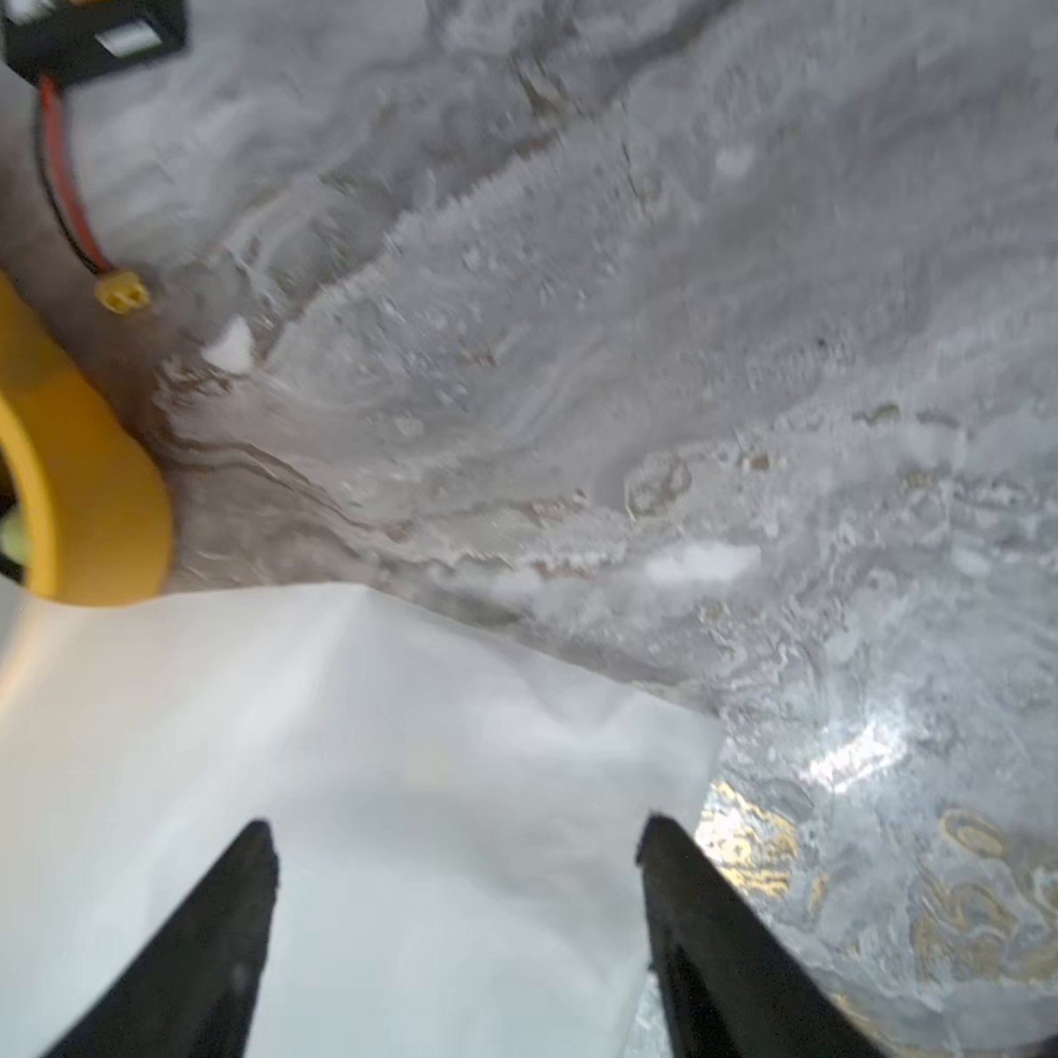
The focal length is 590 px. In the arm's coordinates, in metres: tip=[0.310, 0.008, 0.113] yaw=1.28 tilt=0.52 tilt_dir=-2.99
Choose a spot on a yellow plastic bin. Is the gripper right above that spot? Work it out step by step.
Yellow plastic bin: pixel (87, 482)
Where the gripper would land: (544, 683)
Error right in the image ≈ -0.126 m
Error up in the image ≈ 0.059 m
Image right, in the arm's axes = (cos(yaw), sin(yaw)) = (cos(1.28), sin(1.28)) = (0.287, 0.958)
Image up, in the arm's axes = (-sin(yaw), cos(yaw)) = (-0.958, 0.287)
Move = error right × image right + error up × image up = -0.126 × (0.287, 0.958) + 0.059 × (-0.958, 0.287) = (-0.093, -0.104) m
New position = tip + move = (0.310, 0.008) + (-0.093, -0.104) = (0.217, -0.096) m
Distance to move = √((-0.093)² + (-0.104)²) = 0.140 m
Lined up (within 0.02 m)? 0.140 ≥ 0.02, so no
